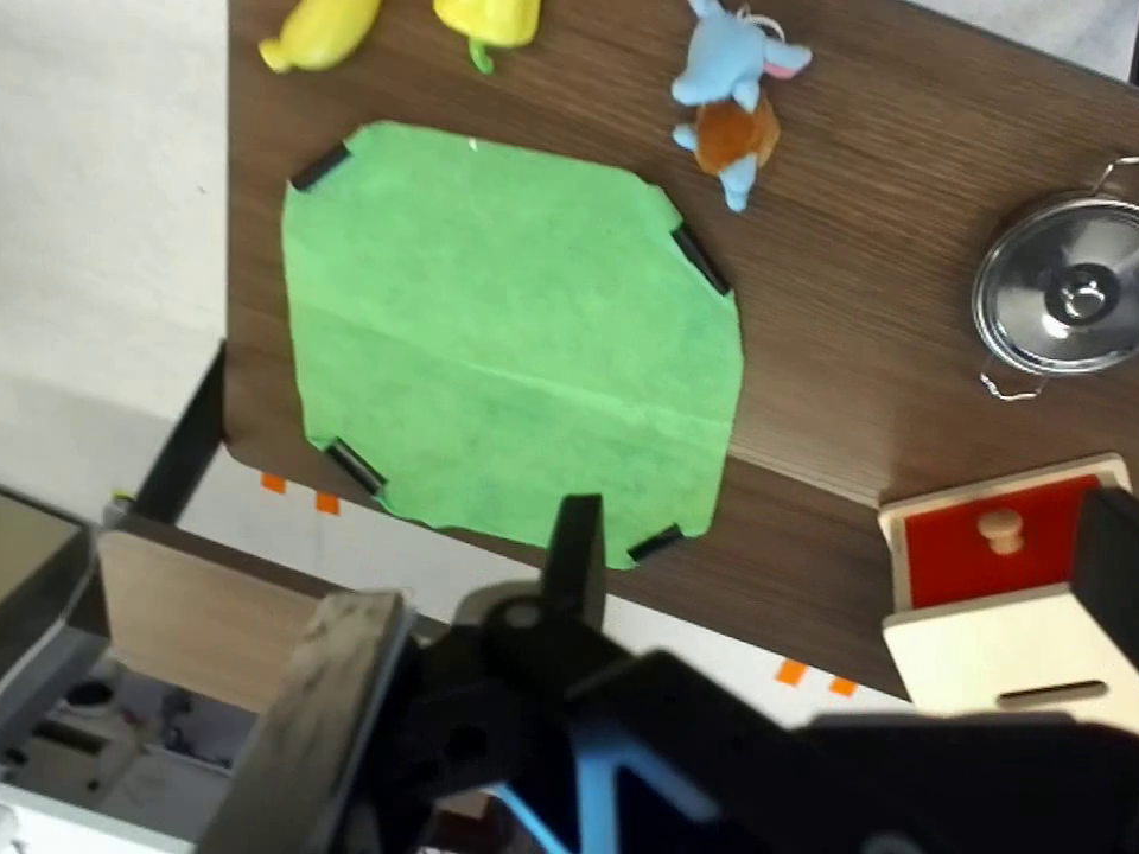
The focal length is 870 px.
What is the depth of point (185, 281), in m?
1.457
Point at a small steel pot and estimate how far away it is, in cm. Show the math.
Location: (1083, 276)
Opposite edges: (1039, 208), (1129, 357)
Apparent size = sqrt((1129 - 1039)^2 + (357 - 208)^2) = 174 px
Physical size ≈ 9.3 cm
Distance from the camera = focal length * physical size / apparent size = 870 * 9.3 / 174 = 46.5 cm
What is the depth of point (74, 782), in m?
1.824
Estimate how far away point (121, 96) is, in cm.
129.1
